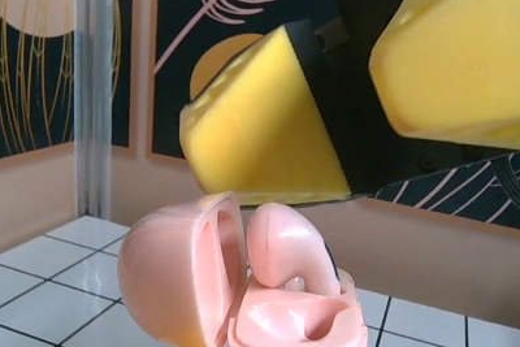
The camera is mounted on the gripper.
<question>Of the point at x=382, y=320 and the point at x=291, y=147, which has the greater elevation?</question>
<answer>point at x=291, y=147</answer>
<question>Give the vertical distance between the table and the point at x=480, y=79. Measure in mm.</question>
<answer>324</answer>
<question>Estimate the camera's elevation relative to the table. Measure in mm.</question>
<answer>329</answer>
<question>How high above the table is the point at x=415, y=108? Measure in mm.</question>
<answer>318</answer>
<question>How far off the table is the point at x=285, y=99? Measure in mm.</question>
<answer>308</answer>
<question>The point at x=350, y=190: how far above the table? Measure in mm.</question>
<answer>281</answer>
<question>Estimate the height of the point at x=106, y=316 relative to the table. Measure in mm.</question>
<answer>0</answer>
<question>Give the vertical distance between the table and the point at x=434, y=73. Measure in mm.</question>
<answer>324</answer>
